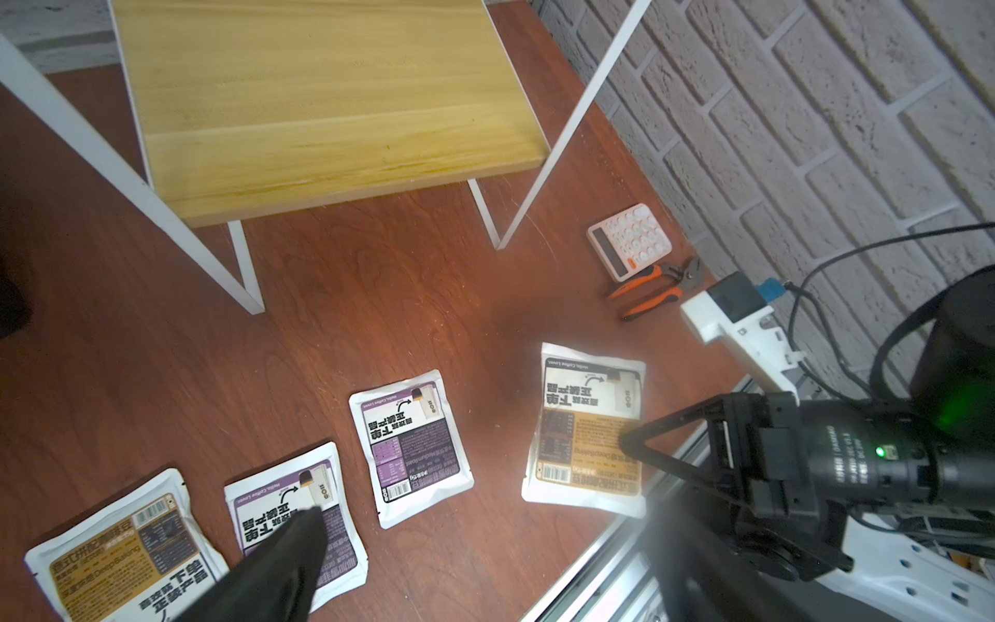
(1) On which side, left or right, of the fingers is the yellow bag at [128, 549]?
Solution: left
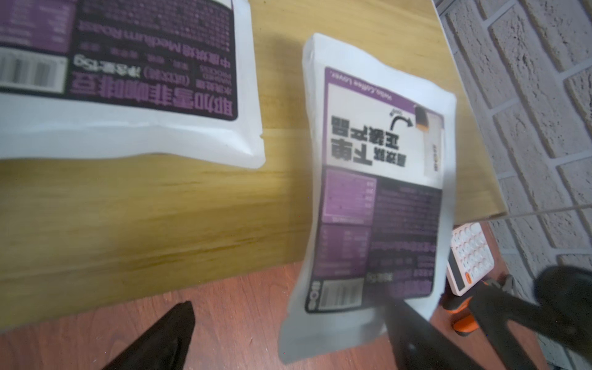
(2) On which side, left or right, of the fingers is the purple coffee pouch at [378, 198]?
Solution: right
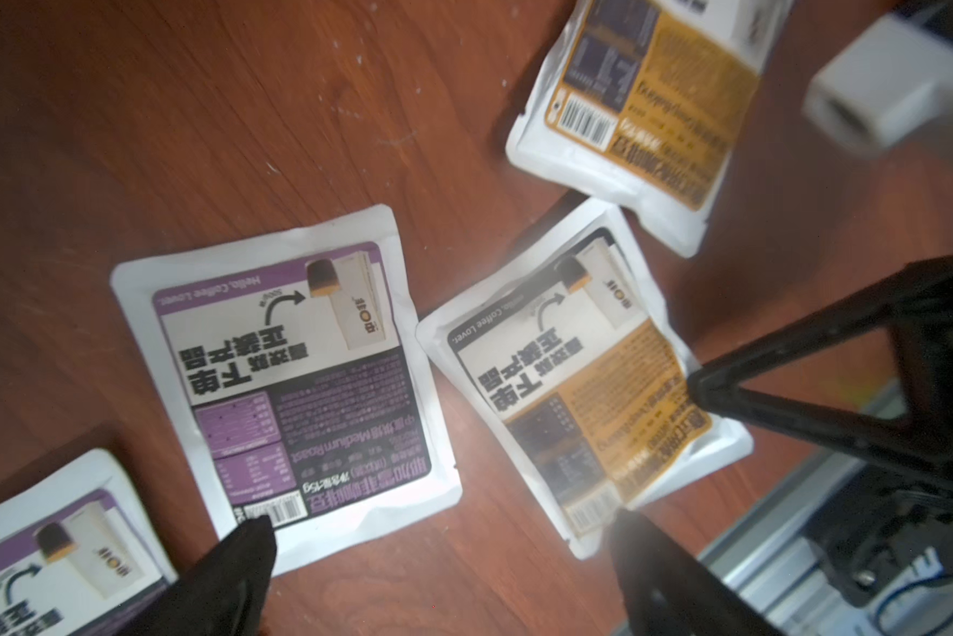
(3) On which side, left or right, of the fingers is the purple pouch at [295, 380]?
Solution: left
